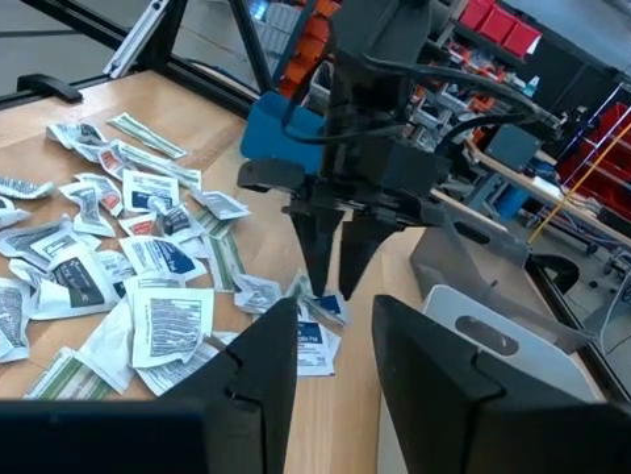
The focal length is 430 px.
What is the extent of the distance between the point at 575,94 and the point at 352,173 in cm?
418.8

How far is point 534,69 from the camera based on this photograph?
12.080ft

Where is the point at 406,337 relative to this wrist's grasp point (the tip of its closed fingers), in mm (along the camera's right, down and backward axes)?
(12, 0, 28)

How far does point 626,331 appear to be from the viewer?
3.132m

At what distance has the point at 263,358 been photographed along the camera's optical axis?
2.75 inches

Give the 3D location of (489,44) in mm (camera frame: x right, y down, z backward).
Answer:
(781, -866, -1956)

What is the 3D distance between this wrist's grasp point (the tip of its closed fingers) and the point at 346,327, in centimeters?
27.9

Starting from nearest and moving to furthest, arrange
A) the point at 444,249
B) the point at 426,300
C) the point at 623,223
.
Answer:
1. the point at 426,300
2. the point at 444,249
3. the point at 623,223

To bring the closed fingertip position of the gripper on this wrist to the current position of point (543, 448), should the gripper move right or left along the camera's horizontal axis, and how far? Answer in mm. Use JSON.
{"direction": "right", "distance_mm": 18}

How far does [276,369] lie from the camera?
6.8 cm

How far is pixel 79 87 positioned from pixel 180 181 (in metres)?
0.201

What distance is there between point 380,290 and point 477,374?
1.312 ft

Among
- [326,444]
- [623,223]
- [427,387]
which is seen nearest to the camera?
[427,387]

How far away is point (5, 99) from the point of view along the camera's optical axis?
40.3 cm

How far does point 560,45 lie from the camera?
3609 mm

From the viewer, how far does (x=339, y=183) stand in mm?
335

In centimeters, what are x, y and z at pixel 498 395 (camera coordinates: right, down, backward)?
(2.5, 2.2, -6.0)

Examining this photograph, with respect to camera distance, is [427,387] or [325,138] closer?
[427,387]

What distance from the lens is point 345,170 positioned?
332mm

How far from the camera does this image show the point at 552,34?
11.770 feet

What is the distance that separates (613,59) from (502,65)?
2513mm

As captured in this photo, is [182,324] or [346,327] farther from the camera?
[346,327]

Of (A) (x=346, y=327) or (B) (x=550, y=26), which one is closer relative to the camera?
(A) (x=346, y=327)

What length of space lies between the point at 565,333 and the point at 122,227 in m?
0.409

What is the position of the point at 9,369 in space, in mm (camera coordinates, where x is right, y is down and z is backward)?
(-158, 68, -210)

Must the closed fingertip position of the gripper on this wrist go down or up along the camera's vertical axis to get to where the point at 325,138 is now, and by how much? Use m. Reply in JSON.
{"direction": "up", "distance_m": 0.099}

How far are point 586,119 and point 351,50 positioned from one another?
427.6 centimetres
